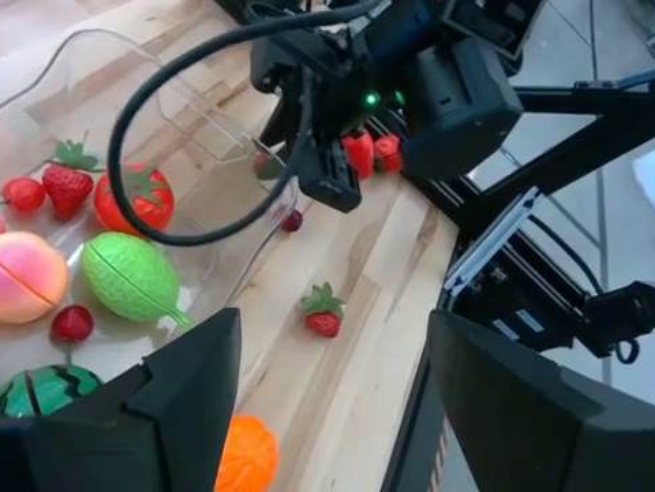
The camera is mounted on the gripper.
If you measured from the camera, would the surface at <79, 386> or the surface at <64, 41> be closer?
surface at <79, 386>
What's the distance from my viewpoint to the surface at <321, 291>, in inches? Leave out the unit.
14.8
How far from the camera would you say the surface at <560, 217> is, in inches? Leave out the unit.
122.5
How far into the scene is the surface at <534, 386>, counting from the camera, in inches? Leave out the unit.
2.7
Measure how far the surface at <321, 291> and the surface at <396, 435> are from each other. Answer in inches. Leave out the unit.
5.7
